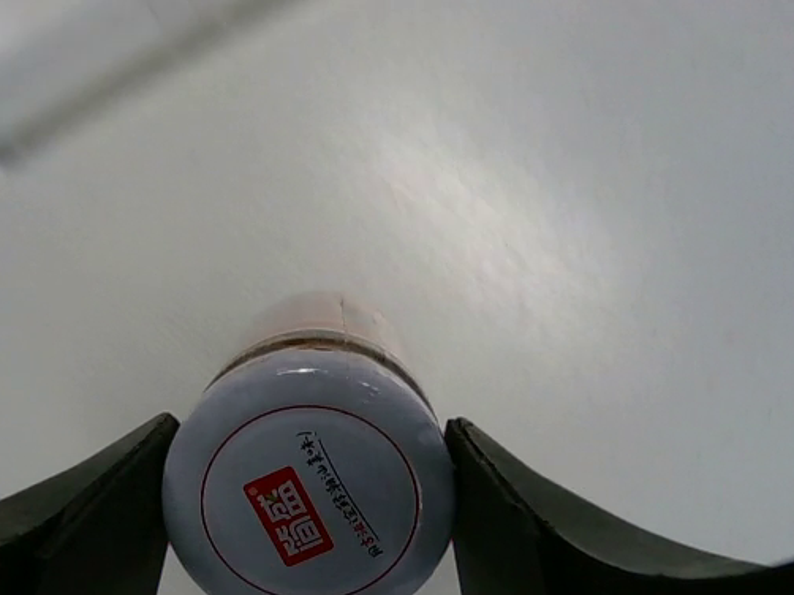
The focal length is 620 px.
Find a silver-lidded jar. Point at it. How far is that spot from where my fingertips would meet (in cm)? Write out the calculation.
Where the fingertips would meet: at (314, 430), depth ≈ 14.9 cm
Silver-lidded jar: at (310, 492), depth ≈ 11.6 cm
Ahead = object depth - fingertip depth = 11.6 - 14.9 = -3.3 cm
Right of the fingertips ≈ 0.1 cm
Down from the fingertips ≈ 0.8 cm
Distance = √(ahead² + right² + down²) = √((-3.3)² + 0.1² + 0.8²) = 3.4 cm
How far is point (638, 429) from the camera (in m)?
0.287
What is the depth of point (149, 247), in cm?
30.5
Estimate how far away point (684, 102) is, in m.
0.274
